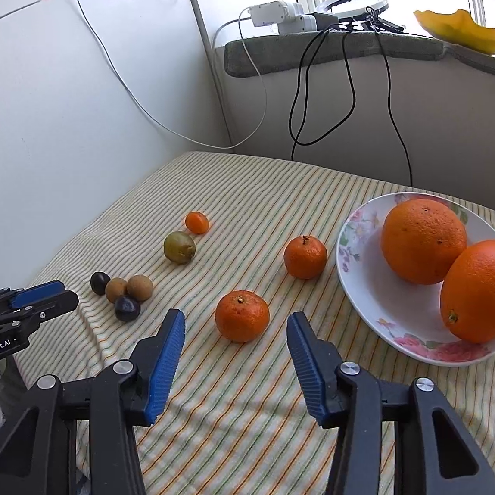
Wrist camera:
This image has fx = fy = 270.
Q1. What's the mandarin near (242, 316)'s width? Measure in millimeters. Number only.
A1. 39

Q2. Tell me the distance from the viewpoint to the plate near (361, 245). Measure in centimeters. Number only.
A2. 21

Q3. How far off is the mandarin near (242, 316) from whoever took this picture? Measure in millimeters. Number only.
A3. 177

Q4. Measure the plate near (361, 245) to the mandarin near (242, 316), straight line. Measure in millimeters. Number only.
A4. 118

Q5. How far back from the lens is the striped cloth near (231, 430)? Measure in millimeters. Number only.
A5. 144

